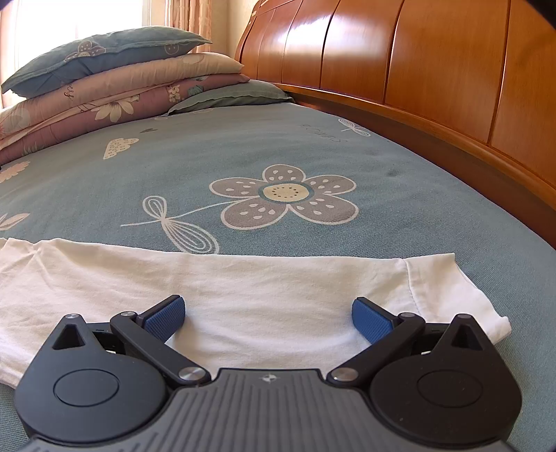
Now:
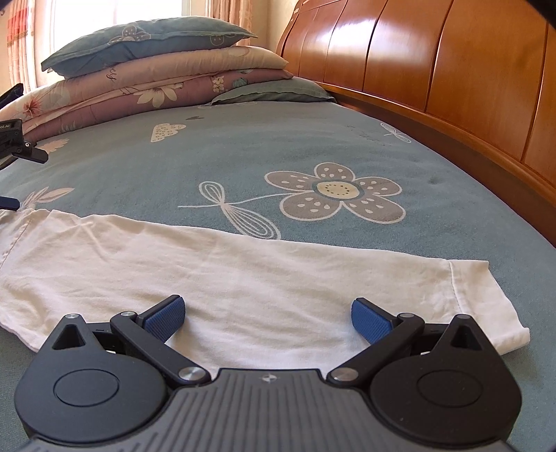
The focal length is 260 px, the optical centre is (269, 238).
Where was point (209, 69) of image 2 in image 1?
[164, 78]
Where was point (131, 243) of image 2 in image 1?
[75, 267]
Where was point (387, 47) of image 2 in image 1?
[342, 42]
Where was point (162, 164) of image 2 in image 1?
[110, 182]
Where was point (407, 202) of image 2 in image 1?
[361, 198]
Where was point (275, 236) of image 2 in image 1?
[212, 250]
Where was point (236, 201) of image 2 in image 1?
[177, 215]
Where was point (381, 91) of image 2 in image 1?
[338, 87]
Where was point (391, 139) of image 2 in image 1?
[348, 134]
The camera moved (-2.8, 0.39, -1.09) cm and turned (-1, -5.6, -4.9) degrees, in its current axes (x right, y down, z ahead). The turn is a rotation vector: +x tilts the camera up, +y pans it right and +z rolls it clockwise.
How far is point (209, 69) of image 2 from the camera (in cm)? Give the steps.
In image 1: (164, 78)
Lens distortion: too large to triangulate
Estimated depth: about 69.0 cm
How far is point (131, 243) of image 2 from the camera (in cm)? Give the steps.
In image 1: (75, 267)
Lens distortion: too large to triangulate
Estimated depth: about 18.8 cm
